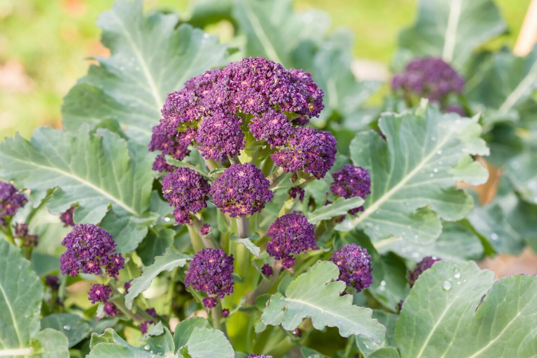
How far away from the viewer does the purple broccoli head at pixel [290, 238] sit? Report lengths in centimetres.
61.5 cm
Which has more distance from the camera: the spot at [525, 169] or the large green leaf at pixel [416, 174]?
the spot at [525, 169]
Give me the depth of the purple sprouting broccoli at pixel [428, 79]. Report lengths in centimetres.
101.0 cm
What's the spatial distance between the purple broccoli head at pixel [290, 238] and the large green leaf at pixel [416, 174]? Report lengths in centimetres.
19.3 cm
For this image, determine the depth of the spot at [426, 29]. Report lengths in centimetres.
114.5 cm
